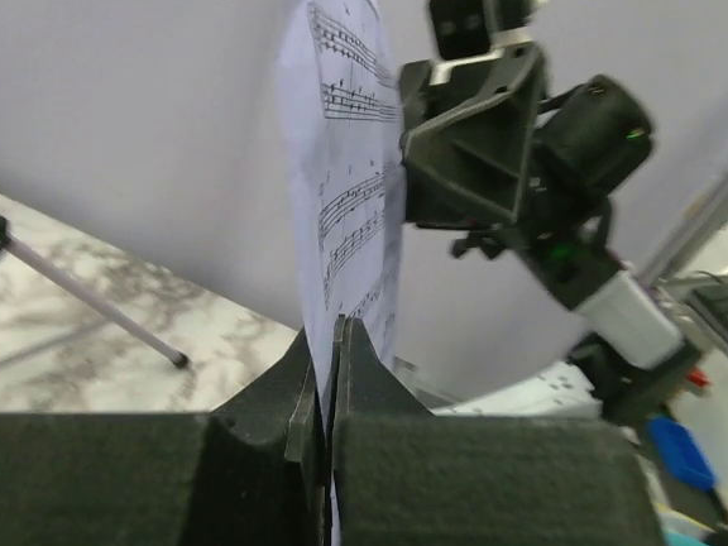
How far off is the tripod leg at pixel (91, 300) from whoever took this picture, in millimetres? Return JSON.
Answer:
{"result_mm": 516}
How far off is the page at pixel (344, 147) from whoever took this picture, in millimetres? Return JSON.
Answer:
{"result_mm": 121}
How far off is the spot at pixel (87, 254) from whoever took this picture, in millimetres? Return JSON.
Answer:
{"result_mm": 766}
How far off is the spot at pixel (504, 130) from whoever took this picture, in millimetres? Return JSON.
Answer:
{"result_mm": 251}
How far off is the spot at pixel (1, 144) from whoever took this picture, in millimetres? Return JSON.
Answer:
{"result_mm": 791}
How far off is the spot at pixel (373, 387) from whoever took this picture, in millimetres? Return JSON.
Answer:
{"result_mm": 91}
